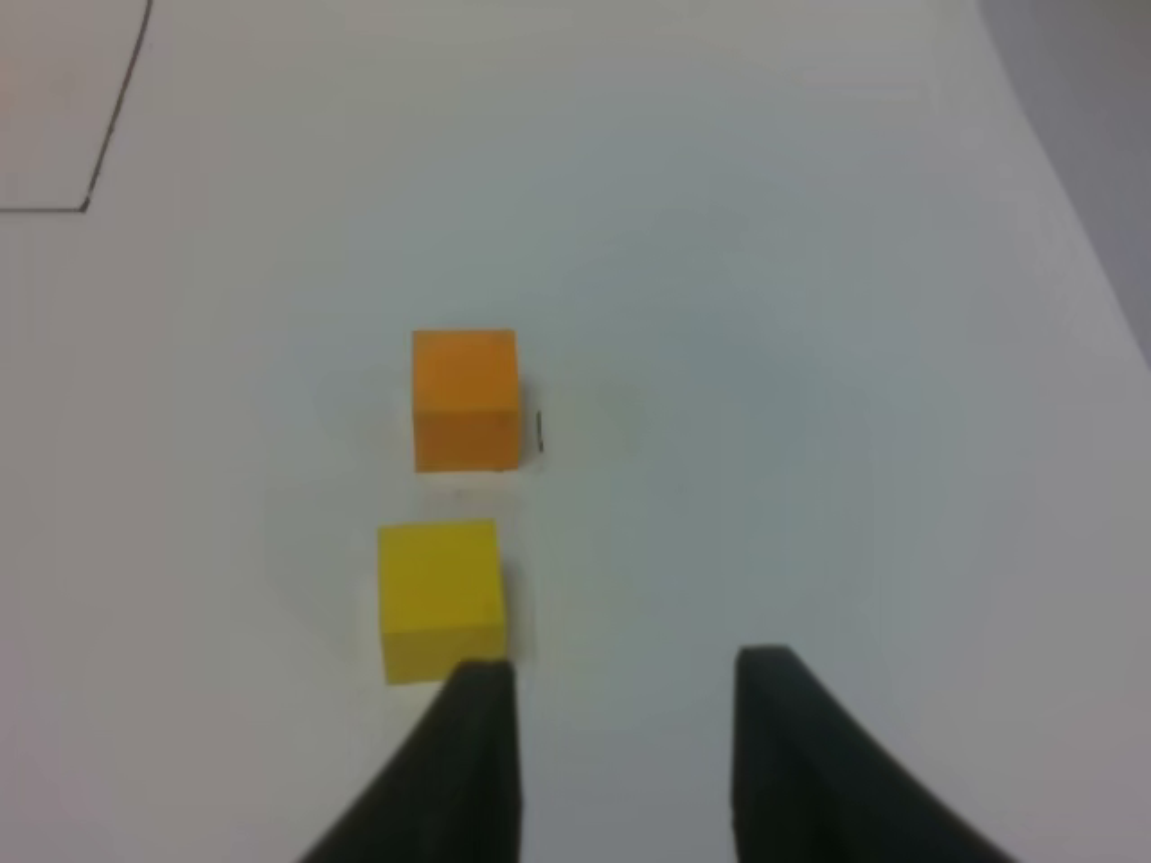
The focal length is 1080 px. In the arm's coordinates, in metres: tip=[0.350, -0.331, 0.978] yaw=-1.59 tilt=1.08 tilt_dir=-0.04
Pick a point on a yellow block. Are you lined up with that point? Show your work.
Yellow block: at (439, 599)
Where the gripper would land if lowered straight down: below the image
Error right in the image ≈ -0.041 m
Error up in the image ≈ 0.129 m
Image right, in the arm's axes = (cos(yaw), sin(yaw)) = (cos(-1.59), sin(-1.59)) = (-0.019, -1.000)
Image up, in the arm's axes = (-sin(yaw), cos(yaw)) = (1.000, -0.019)
Move = error right · image right + error up · image up = -0.041 · (-0.019, -1.000) + 0.129 · (1.000, -0.019) = (0.130, 0.039) m
New position = tip + move = (0.350, -0.331) + (0.130, 0.039) = (0.480, -0.292) m
Length of the move = √(0.130² + 0.039²) = 0.136 m
Lined up (within 0.02 m)? 0.136 ≥ 0.02, so no
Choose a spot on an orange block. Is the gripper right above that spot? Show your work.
Orange block: at (464, 396)
Where the gripper would land if lowered straight down: below the image
Error right in the image ≈ -0.037 m
Error up in the image ≈ 0.210 m
Image right, in the arm's axes = (cos(yaw), sin(yaw)) = (cos(-1.59), sin(-1.59)) = (-0.019, -1.000)
Image up, in the arm's axes = (-sin(yaw), cos(yaw)) = (1.000, -0.019)
Move = error right · image right + error up · image up = -0.037 · (-0.019, -1.000) + 0.210 · (1.000, -0.019) = (0.211, 0.033) m
New position = tip + move = (0.350, -0.331) + (0.211, 0.033) = (0.561, -0.298) m
Length of the move = √(0.211² + 0.033²) = 0.214 m
Lined up (within 0.02 m)? 0.214 ≥ 0.02, so no
